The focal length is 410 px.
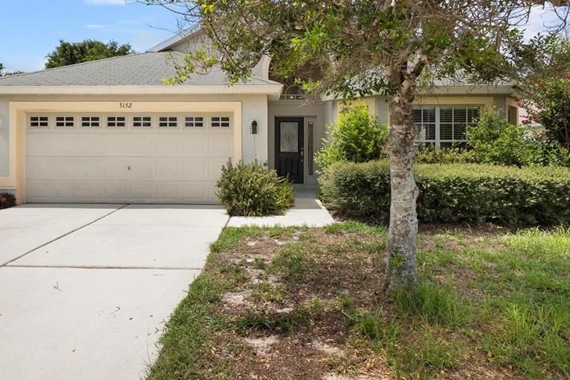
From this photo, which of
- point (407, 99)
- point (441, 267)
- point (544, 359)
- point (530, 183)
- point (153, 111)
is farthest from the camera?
point (153, 111)

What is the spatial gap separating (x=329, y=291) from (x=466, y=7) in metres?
3.00

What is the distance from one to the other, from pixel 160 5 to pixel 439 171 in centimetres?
586

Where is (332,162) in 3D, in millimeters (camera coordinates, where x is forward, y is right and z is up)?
(10036, 1147, 699)

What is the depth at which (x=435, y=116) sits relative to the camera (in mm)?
10743

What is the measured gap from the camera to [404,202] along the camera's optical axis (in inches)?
159

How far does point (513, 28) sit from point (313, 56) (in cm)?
178

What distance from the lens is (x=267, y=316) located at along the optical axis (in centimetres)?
383

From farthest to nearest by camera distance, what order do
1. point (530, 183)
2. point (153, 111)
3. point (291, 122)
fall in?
point (291, 122), point (153, 111), point (530, 183)

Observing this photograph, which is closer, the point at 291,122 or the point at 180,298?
the point at 180,298

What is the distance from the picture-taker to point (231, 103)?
9.86 metres

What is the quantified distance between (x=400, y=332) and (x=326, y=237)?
3456 millimetres

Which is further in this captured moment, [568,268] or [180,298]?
[568,268]

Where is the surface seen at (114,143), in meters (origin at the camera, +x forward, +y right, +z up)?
(10.10, -4.40, 1.20)

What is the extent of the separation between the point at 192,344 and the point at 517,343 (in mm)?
2558

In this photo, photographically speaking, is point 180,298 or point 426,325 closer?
point 426,325

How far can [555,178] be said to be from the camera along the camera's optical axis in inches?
293

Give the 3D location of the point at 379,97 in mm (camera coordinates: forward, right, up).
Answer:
(10374, 2369, 2360)

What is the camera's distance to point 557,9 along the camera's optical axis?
3691mm

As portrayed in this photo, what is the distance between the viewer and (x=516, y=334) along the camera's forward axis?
3.51 m

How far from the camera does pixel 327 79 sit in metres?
4.71

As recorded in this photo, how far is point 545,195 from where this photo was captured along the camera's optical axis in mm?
7422

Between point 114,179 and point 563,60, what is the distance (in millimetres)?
9412
